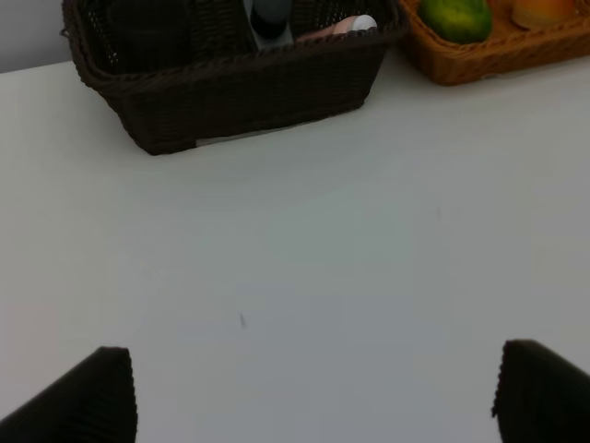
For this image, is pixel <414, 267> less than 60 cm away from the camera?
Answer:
yes
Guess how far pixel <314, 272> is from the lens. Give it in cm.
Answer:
45.7 cm
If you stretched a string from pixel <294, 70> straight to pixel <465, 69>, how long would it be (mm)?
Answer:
206 mm
